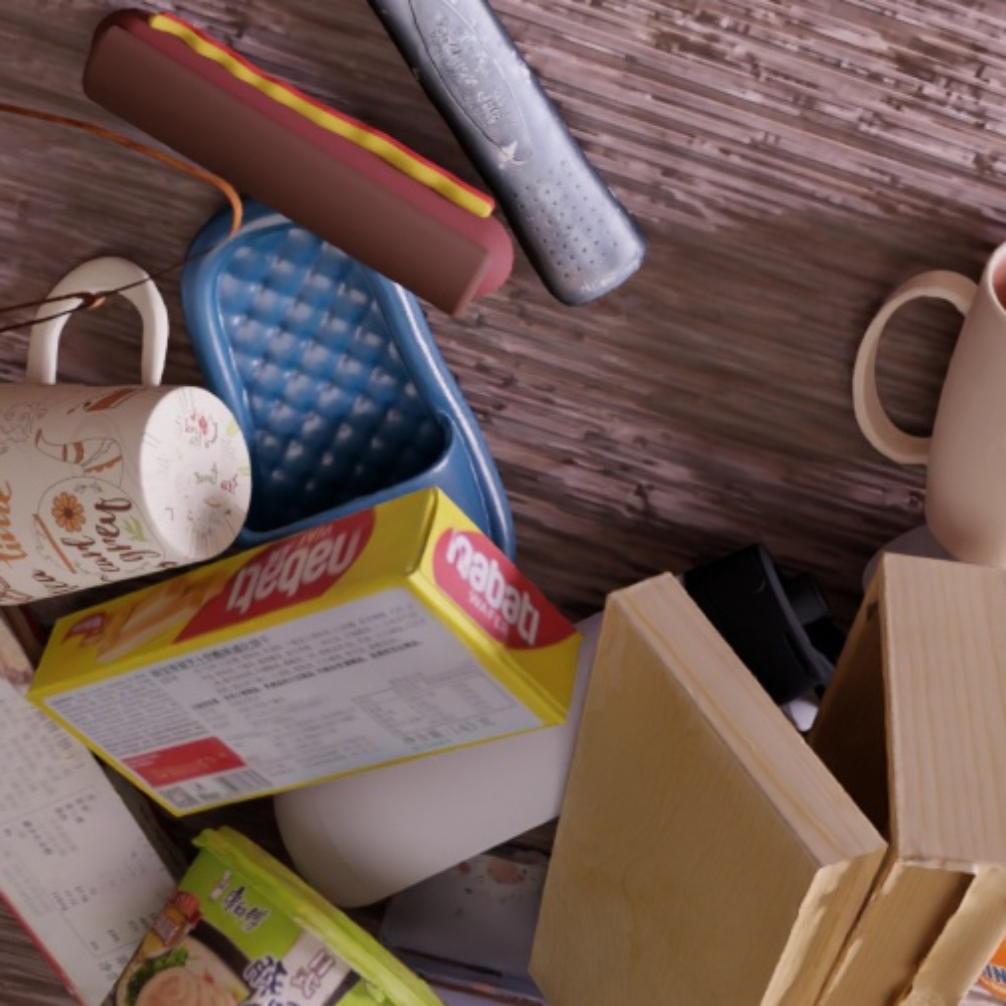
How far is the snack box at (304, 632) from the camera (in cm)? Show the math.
Opposite edges: (47, 716), (540, 593)
Physical span across the view ≈ 18.8 cm
Span in the image = √((540 - 47)² + (716 - 593)²) = 508 px
Focal length ≈ 1830 px
Distance = focal length × physical span / span in the image = 1830 × 18.8 / 508 = 67.7 cm
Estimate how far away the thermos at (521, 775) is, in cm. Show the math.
Opposite edges: (279, 837), (827, 613)
Physical span across the view ≈ 23.8 cm
Span in the image = √((827 - 279)² + (837 - 613)²) = 592 px
Distance = focal length × physical span / span in the image = 1830 × 23.8 / 592 = 73.6 cm
